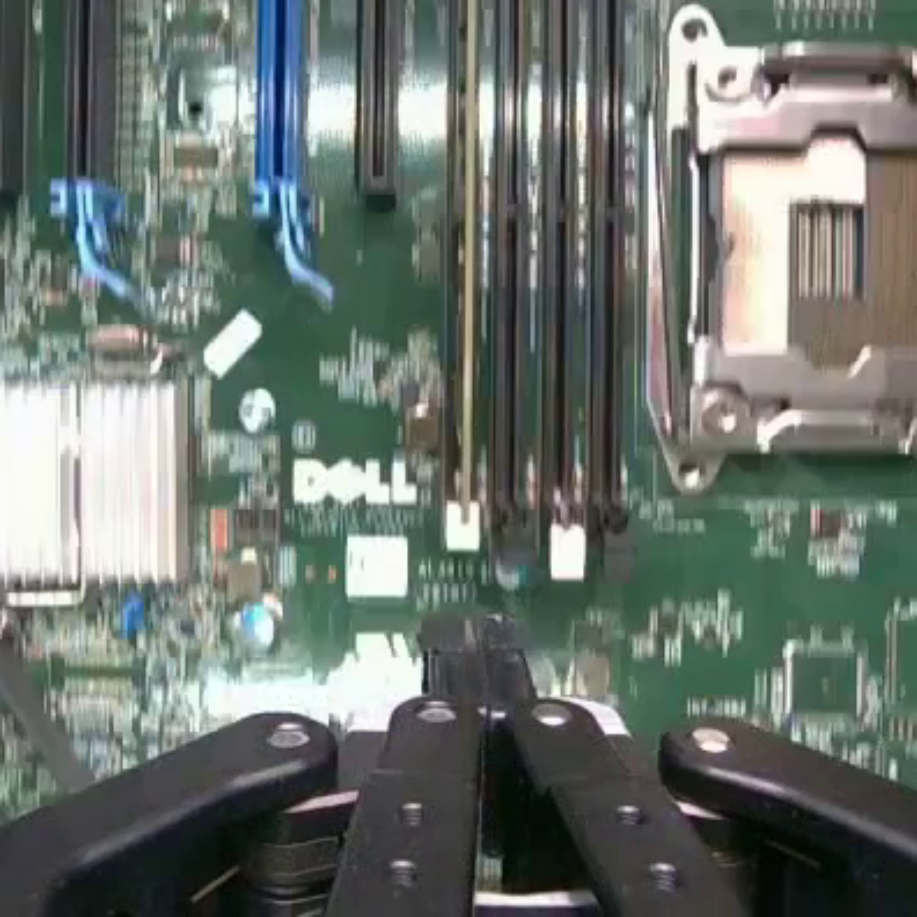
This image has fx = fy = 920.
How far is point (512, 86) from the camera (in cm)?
19.3
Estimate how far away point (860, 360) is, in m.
0.190
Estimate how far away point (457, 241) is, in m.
0.194
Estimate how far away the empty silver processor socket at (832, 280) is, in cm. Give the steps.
True size ~ 8.5 cm
Opposite edges: (832, 45), (832, 450)
Size in the image = 450 - 45 = 405 px
Distance from the camera = focal length * true size / size in the image = 920 * 8.5 / 405 = 19.3 cm
